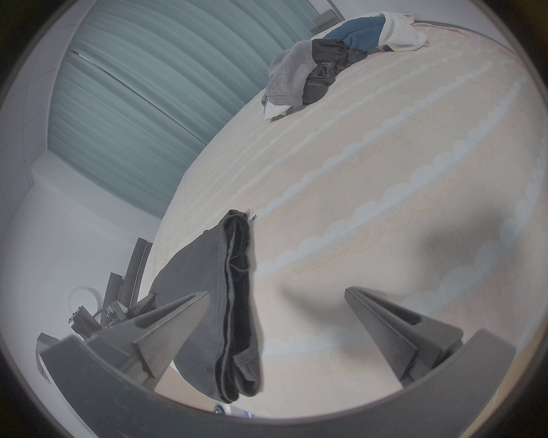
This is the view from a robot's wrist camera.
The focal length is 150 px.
The depth of pixel 292,82 is 226 mm.
Pixel 273,119 is at a depth of 343 mm.
The camera's distance to pixel 319,334 comes out to 87 mm.
From the lens, pixel 185,198 is about 622 mm away.
Of pixel 282,220 and pixel 142,203, the one with the larger depth is pixel 142,203.
Looking through the camera, pixel 148,192 is about 1715 mm away.
The distance separating pixel 319,334 and pixel 148,192 is roughly 2491 mm.
The distance from pixel 185,198 to pixel 142,203 is 2007 mm.
